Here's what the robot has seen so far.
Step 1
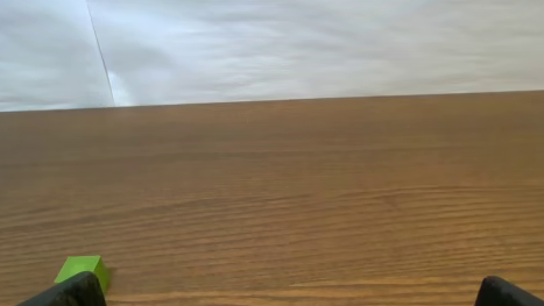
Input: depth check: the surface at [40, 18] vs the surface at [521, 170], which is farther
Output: surface at [40, 18]
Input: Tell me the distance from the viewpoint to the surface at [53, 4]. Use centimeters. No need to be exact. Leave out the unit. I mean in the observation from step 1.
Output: 56
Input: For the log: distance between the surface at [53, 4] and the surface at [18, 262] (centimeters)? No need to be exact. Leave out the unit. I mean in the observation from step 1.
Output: 39
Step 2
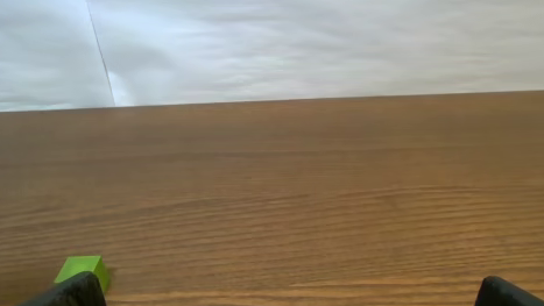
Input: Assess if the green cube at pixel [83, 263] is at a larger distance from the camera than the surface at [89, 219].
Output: No
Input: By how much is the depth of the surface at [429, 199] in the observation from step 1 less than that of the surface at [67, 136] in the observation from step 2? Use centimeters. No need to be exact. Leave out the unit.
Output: 16
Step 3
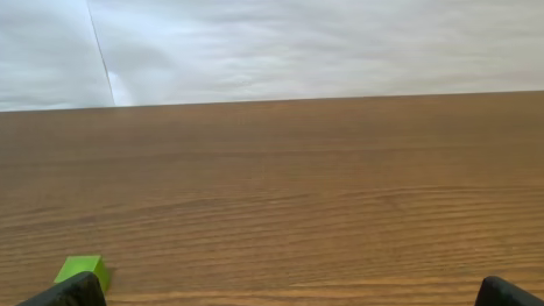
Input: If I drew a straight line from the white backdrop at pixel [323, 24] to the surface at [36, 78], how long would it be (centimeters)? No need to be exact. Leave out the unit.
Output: 45
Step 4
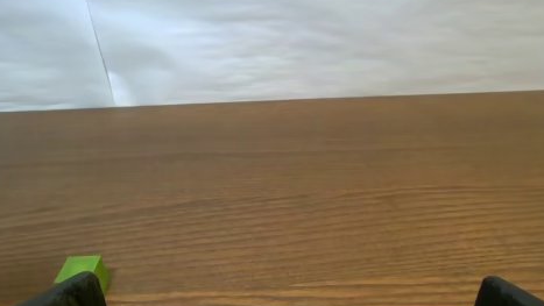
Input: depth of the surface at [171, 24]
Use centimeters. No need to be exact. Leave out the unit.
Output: 58
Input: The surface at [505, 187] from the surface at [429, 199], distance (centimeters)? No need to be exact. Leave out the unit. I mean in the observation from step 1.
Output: 9
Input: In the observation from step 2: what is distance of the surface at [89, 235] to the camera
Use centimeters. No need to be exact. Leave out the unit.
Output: 37
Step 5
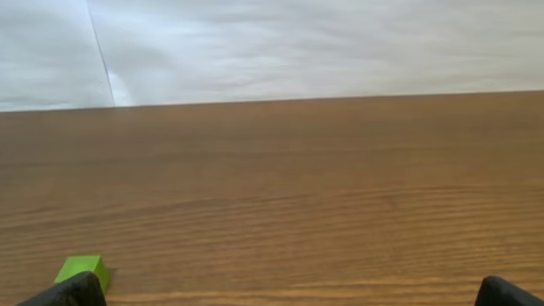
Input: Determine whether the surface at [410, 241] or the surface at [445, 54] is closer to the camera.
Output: surface at [410, 241]
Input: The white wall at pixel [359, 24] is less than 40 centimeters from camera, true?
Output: No
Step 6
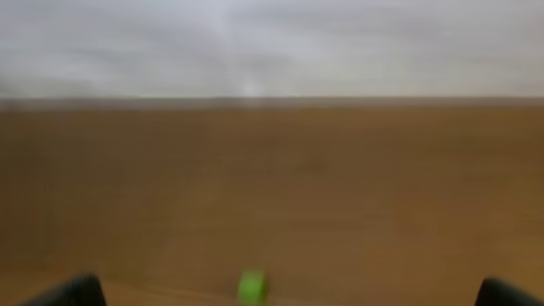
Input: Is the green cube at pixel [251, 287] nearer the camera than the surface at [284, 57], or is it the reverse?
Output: green cube at pixel [251, 287]
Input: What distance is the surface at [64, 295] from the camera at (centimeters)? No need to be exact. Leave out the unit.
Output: 8
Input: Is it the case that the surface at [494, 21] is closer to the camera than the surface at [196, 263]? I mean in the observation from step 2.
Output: No
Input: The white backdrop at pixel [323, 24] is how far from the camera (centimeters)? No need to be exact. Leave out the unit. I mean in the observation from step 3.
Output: 58
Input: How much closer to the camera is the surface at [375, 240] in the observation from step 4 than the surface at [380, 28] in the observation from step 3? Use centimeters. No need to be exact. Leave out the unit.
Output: 24
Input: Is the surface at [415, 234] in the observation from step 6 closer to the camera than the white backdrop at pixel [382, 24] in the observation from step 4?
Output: Yes
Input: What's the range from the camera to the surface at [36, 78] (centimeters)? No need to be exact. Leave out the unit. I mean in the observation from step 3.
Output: 62
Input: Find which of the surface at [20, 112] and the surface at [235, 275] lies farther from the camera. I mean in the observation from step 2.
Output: surface at [20, 112]
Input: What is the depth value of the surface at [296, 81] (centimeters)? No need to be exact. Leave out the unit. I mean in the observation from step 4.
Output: 63
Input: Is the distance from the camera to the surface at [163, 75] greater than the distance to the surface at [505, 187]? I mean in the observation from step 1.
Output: Yes
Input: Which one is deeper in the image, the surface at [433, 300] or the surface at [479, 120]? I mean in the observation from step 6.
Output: surface at [479, 120]
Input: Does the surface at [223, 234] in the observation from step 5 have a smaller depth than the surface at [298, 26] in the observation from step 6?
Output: Yes
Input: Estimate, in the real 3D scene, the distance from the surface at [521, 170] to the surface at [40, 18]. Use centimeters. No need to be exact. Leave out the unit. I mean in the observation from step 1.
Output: 68
